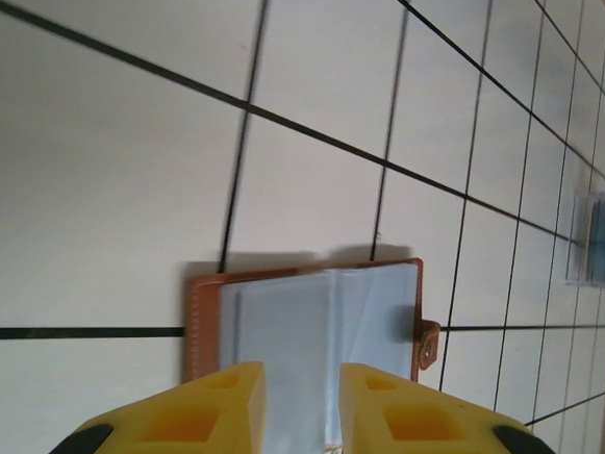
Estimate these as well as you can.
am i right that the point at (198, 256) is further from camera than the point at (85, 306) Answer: yes
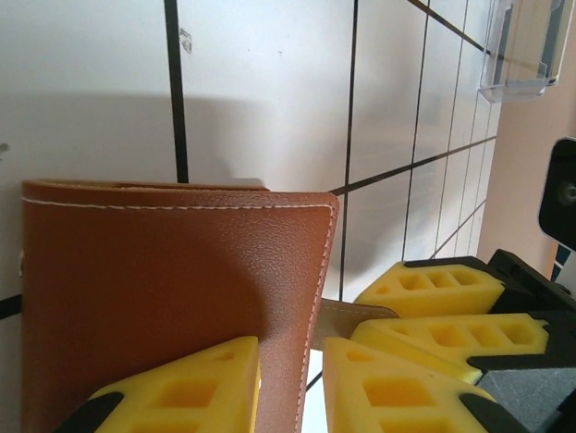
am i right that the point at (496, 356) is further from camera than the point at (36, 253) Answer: yes
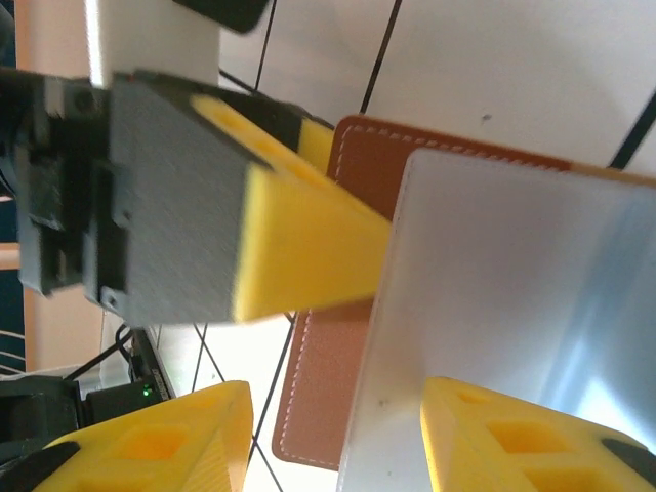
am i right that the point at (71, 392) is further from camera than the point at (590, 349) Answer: yes
